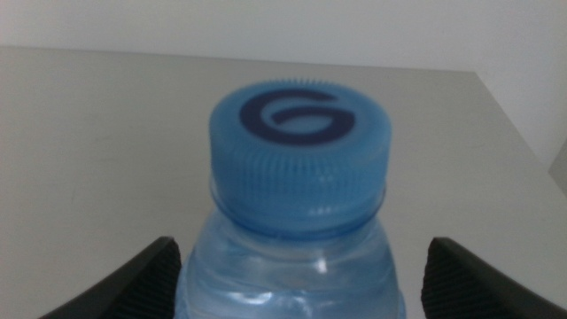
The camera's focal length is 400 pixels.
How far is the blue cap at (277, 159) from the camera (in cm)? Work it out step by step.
Actual size ≈ 14.4 cm
Edge pixels: (212, 159), (387, 159)
Size in pixels = 387 - 212 = 175 px
Depth = focal length × actual size / size in pixels = 400 × 14.4 / 175 = 32.9 cm
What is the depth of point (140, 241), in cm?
25.3
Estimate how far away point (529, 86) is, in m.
0.488
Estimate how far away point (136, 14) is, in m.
0.445
